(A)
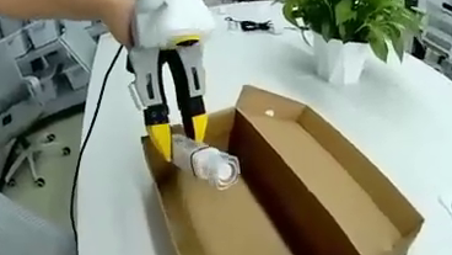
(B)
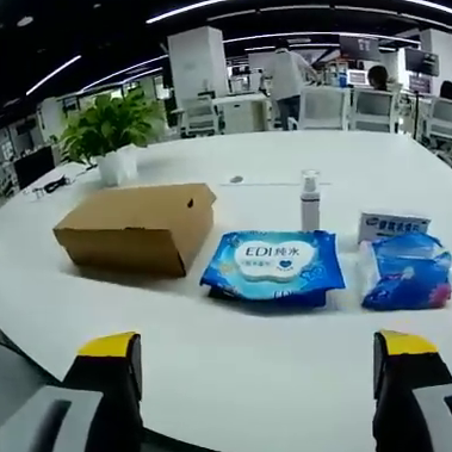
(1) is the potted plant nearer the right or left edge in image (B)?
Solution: left
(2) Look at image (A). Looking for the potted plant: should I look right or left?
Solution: right
